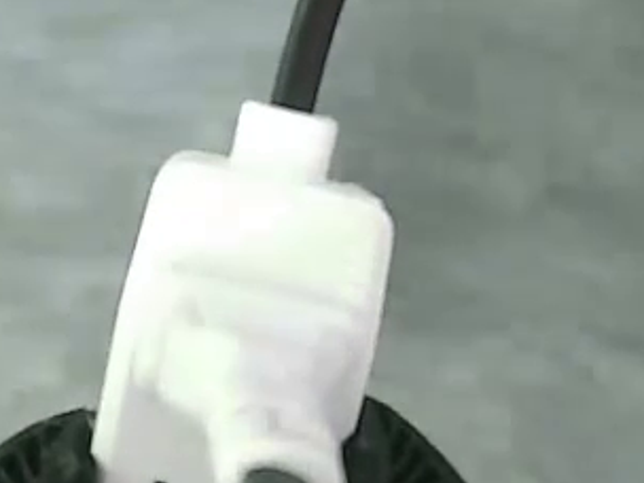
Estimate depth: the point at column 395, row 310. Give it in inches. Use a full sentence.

In this image, the depth of the point at column 395, row 310 is roughly 6.9 inches.

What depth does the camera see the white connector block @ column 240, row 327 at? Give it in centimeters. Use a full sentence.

The distance from the camera to the white connector block @ column 240, row 327 is 11.4 centimeters.

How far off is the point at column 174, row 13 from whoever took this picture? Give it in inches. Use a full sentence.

The z-distance from the camera to the point at column 174, row 13 is 6.4 inches.

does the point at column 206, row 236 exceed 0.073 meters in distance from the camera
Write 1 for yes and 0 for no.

1

